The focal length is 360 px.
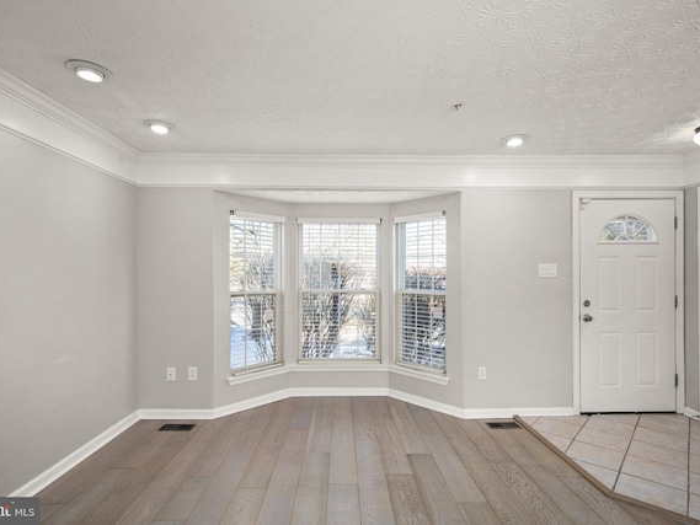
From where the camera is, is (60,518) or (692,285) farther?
(692,285)

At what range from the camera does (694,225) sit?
11.3 ft

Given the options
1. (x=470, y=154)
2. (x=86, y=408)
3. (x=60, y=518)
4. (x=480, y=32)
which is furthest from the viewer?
(x=470, y=154)

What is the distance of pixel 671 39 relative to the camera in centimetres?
170

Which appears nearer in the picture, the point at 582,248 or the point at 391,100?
the point at 391,100

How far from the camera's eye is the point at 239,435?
310 cm

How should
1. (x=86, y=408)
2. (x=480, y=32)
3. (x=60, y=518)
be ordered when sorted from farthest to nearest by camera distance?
(x=86, y=408), (x=60, y=518), (x=480, y=32)

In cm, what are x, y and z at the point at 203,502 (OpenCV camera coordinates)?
(-89, 146, 220)

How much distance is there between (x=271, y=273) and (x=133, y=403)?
5.92 feet

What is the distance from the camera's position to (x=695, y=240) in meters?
3.43

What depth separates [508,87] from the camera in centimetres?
216

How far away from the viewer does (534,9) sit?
4.94 ft

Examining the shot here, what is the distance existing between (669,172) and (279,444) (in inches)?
172

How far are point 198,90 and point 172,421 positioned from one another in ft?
9.54

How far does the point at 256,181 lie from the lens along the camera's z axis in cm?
349

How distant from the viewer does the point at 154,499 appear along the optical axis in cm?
222

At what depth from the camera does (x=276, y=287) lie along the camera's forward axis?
13.6 ft

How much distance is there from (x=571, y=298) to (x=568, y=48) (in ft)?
8.19

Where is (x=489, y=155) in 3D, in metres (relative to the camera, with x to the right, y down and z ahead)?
(1.31, -1.01, 3.43)

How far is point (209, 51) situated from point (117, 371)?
2749 millimetres

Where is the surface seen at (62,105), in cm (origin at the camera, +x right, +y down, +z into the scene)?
(-191, -105, 240)

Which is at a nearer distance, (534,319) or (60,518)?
(60,518)

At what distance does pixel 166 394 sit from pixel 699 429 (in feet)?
15.8
